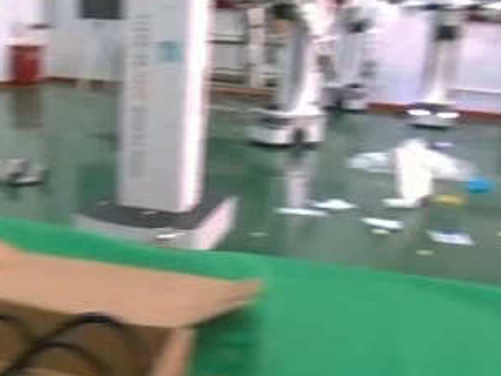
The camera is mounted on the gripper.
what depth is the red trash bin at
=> 699.5 centimetres
